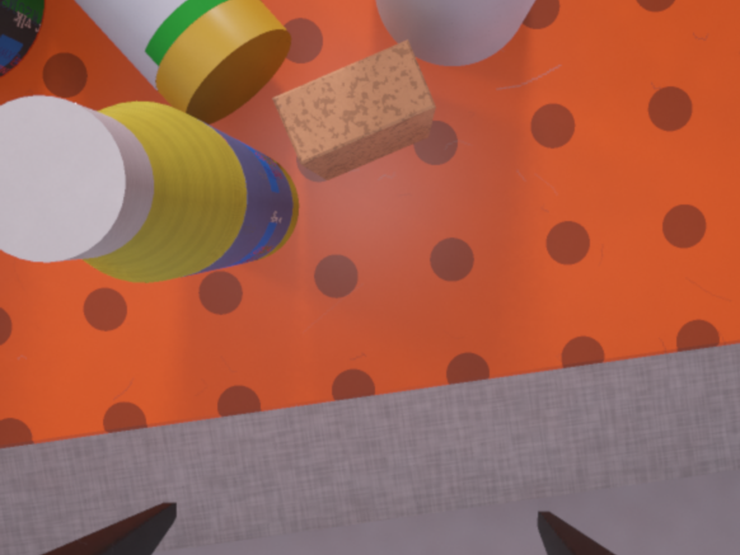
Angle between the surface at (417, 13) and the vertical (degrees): 0
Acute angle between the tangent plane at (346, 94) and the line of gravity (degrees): 90
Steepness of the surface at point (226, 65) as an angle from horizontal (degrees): 89
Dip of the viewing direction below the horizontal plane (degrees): 84
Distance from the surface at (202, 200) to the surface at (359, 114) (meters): 0.06
